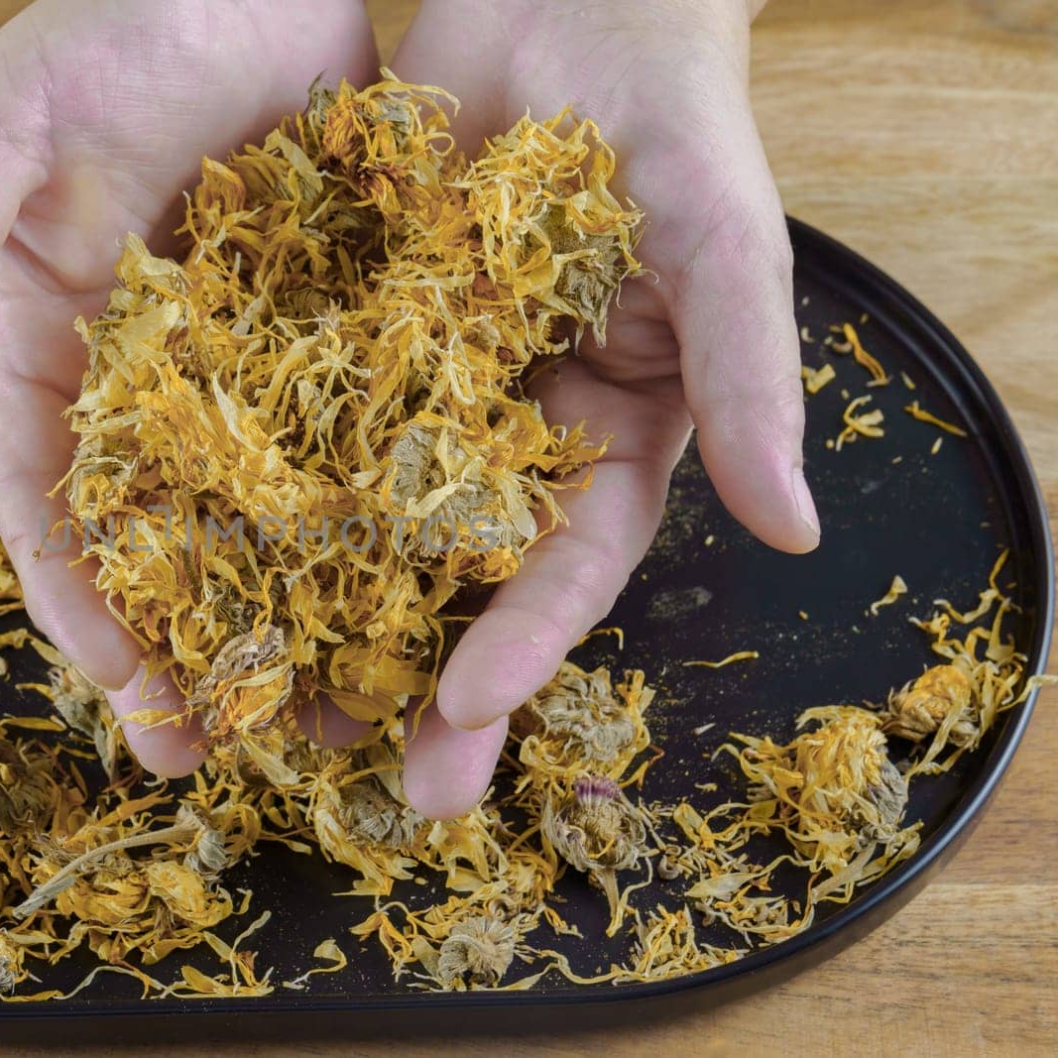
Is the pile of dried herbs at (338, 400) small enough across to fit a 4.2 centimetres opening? no
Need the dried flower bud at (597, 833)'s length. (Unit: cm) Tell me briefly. It's about 2.7 centimetres long.
